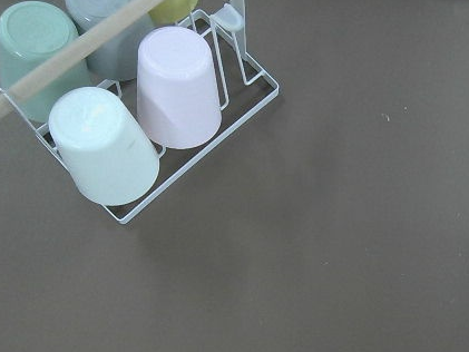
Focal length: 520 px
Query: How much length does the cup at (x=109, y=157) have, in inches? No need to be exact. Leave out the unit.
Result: 4
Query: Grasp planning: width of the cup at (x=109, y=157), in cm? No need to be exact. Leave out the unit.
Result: 6
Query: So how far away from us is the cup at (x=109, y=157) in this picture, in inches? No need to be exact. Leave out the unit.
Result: 16
